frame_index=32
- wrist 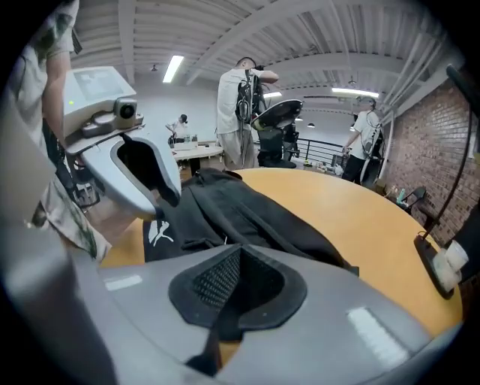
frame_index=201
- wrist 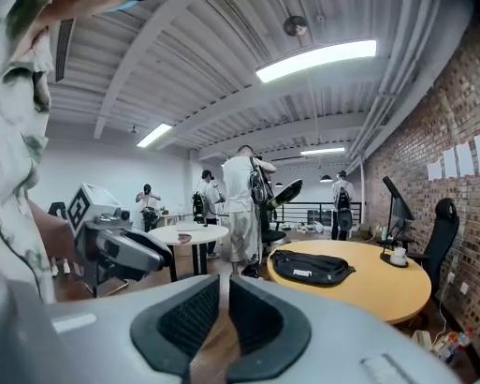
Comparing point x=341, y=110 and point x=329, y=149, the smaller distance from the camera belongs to point x=341, y=110.
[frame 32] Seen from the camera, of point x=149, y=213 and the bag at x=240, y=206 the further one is the bag at x=240, y=206.
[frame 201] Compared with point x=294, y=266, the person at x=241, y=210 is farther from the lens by 96.7cm.
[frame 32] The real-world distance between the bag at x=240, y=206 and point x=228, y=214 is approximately 2.2cm.
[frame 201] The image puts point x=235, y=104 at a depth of 237.4cm.
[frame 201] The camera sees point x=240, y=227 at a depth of 162.6cm.
